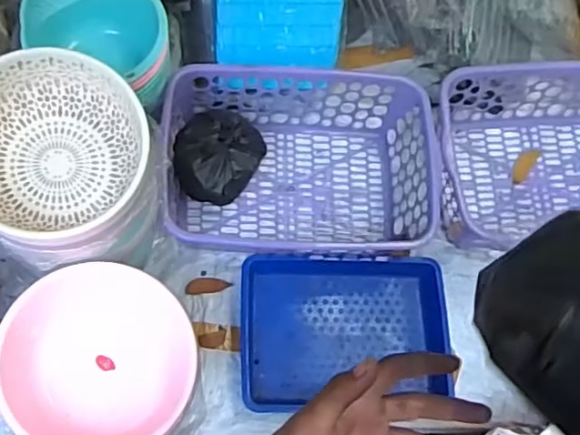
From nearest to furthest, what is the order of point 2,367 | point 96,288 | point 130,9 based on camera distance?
point 2,367 → point 96,288 → point 130,9

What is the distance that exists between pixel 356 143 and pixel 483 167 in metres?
0.241

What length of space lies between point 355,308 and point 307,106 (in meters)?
0.389

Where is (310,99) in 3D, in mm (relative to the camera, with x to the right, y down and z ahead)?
(32, -213, 1145)

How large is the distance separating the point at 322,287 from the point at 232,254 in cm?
16.7

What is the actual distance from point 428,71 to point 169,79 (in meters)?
0.485

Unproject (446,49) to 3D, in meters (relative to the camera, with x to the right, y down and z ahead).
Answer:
(0.268, -0.289, 1.129)

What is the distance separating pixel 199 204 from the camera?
107.6 cm

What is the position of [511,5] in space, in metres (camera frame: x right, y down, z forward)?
(0.379, -0.364, 1.145)

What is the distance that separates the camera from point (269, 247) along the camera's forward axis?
1.046 m

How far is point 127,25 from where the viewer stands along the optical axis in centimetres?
102.7

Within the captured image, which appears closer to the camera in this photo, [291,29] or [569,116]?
[291,29]

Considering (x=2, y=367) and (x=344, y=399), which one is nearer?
(x=344, y=399)

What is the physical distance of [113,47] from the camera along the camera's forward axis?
1013 millimetres

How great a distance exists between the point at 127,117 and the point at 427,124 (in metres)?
0.501

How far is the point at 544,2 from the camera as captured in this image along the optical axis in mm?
1142

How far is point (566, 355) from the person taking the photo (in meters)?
0.256

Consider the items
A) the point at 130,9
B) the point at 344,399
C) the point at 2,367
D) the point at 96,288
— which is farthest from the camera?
the point at 130,9

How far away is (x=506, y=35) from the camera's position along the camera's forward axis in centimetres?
118.9

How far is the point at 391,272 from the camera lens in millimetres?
1064

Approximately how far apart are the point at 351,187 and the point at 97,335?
0.547m

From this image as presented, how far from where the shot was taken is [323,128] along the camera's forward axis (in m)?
1.177

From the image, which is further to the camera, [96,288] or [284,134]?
[284,134]
